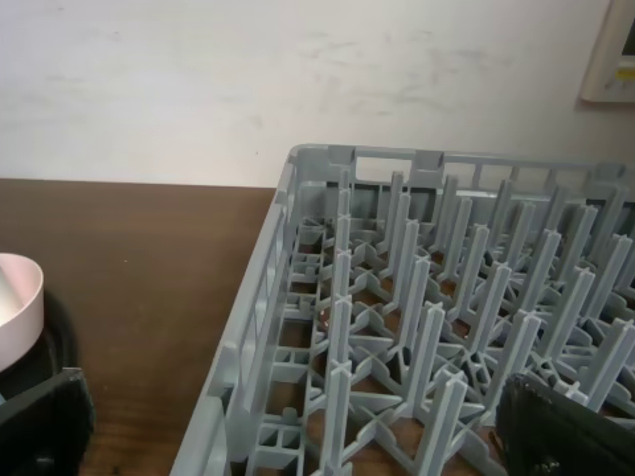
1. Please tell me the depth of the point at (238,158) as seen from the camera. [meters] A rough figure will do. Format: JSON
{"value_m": 0.60}
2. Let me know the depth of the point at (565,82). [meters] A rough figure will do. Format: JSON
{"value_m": 0.55}
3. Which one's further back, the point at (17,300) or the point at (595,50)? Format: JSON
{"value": "point at (595,50)"}
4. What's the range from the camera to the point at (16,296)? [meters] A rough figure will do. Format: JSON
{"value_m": 0.31}
